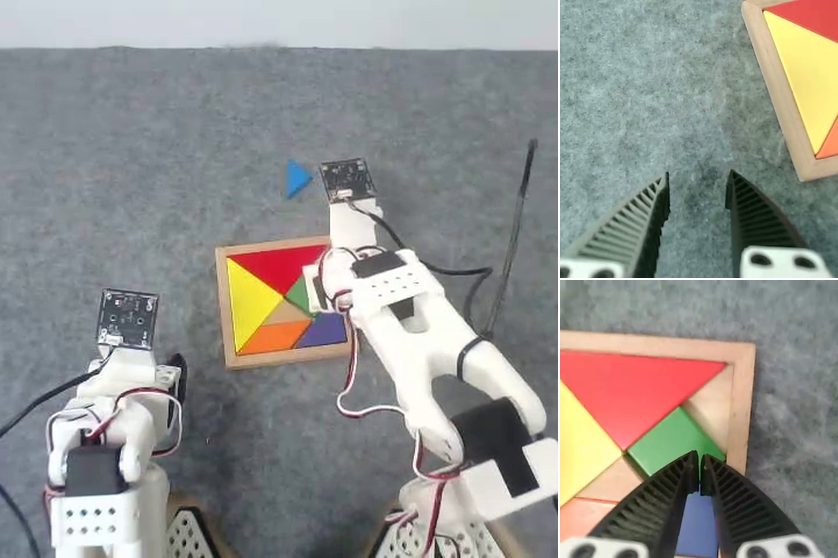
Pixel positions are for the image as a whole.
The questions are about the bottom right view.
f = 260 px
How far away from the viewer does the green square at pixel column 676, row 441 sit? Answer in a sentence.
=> The green square at pixel column 676, row 441 has a depth from the camera of 13.8 centimeters.
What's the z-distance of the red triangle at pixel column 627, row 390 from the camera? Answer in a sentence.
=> From the lens, the red triangle at pixel column 627, row 390 is about 13.9 centimeters away.
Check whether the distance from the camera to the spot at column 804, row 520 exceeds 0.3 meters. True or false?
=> False.
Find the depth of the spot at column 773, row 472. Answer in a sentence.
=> Measured from the camera, the spot at column 773, row 472 is 13.8 centimeters away.
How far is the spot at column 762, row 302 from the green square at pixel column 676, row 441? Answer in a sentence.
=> The segment joining the spot at column 762, row 302 and the green square at pixel column 676, row 441 has a length of 8.2 centimeters.
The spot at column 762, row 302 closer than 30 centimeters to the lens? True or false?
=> True.
